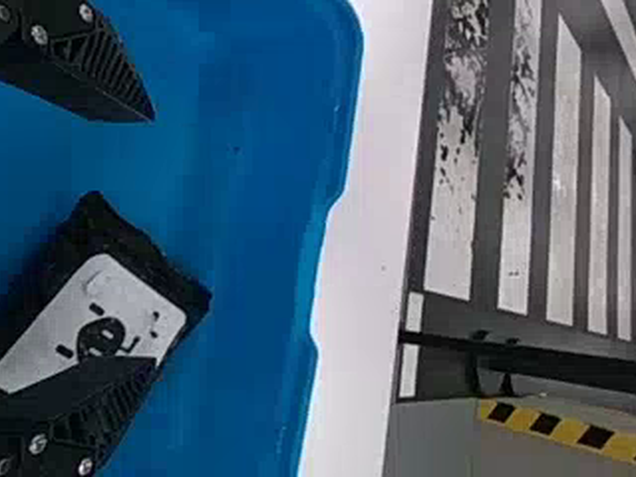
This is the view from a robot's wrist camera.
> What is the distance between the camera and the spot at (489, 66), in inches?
91.3 in
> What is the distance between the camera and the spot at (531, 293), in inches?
103.1 in
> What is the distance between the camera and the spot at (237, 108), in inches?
11.1 in
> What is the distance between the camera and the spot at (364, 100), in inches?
15.3 in
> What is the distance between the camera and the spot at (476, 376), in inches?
82.8 in
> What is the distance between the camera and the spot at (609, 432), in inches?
67.6 in
